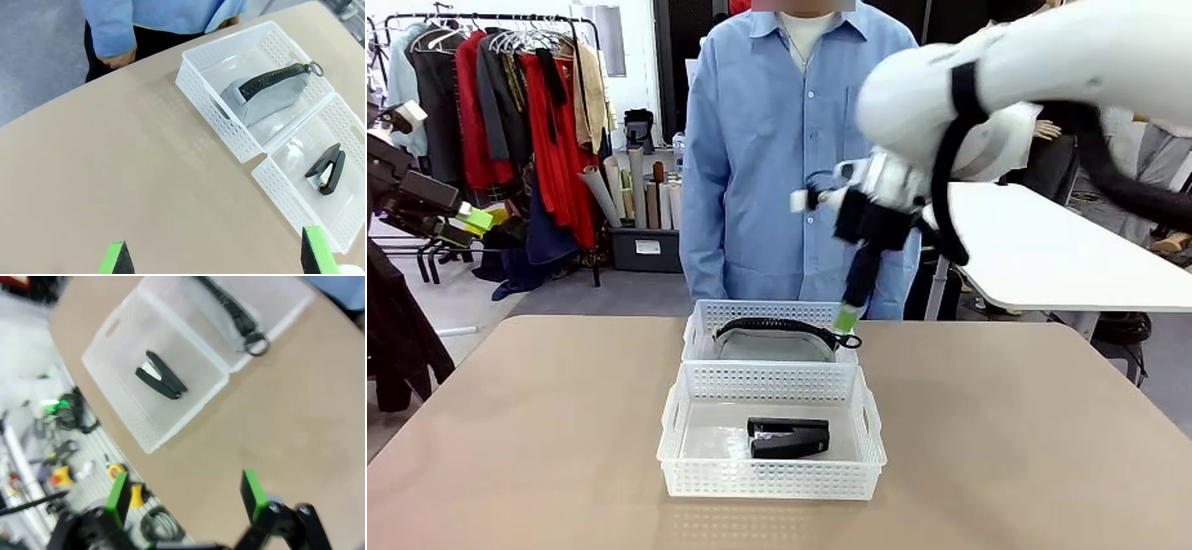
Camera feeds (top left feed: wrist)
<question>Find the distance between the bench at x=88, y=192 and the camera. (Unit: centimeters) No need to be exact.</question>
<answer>Close to 42 centimeters.</answer>
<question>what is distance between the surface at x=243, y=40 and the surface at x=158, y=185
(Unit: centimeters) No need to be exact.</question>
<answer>roughly 36 centimeters</answer>
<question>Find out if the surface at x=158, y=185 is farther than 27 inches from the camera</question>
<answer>No</answer>
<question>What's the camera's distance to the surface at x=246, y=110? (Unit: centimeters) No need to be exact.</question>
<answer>Maybe 53 centimeters.</answer>
